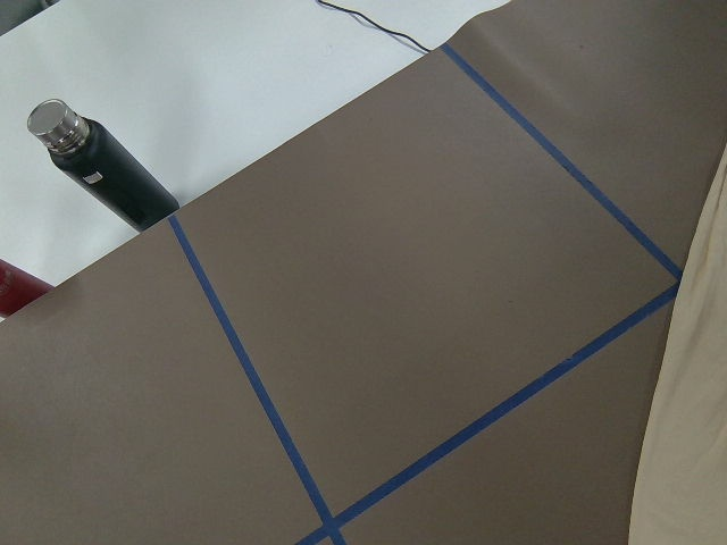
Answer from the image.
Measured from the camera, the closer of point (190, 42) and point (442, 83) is point (442, 83).
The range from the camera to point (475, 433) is 48.2cm.
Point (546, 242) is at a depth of 54.0cm.
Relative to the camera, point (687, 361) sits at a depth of 46.8cm.
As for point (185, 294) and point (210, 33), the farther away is point (210, 33).
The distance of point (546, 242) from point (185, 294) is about 39.4cm.
